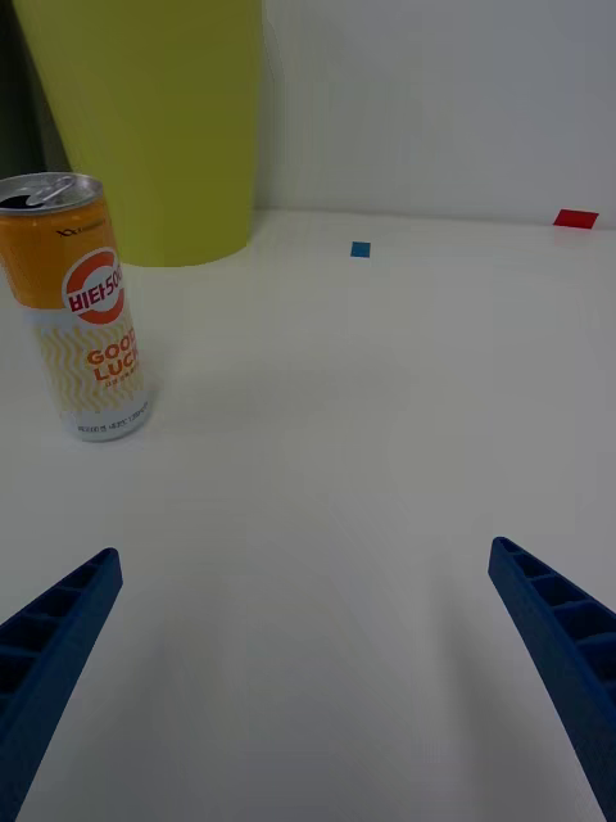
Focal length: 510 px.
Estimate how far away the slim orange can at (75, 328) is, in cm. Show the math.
Actual span ≈ 13.7 cm
Edge pixels: (40, 174), (101, 441)
Apparent span = √((101 − 40)² + (441 − 174)²) = 274 px
Depth = focal length × actual span ÷ apparent span = 510 × 13.7 ÷ 274 = 25.5 cm
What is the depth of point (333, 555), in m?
0.235
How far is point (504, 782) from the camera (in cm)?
16.8
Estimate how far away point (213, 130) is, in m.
0.403
